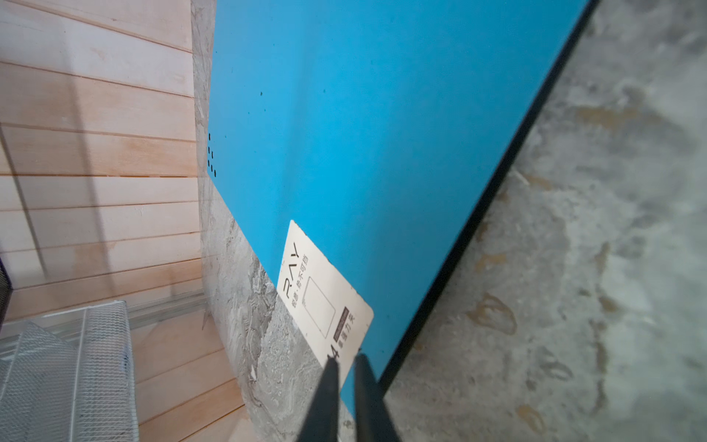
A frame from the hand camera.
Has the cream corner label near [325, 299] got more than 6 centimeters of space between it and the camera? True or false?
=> True
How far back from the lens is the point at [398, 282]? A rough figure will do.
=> 10 centimeters
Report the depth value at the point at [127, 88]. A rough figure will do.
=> 39 centimeters
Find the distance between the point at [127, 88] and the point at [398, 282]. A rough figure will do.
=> 51 centimeters
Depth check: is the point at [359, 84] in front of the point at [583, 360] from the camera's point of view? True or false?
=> False
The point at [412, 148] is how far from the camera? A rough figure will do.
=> 9 centimeters
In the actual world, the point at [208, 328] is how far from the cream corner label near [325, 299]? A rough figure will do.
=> 55 centimeters
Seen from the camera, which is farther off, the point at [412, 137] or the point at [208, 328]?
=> The point at [208, 328]
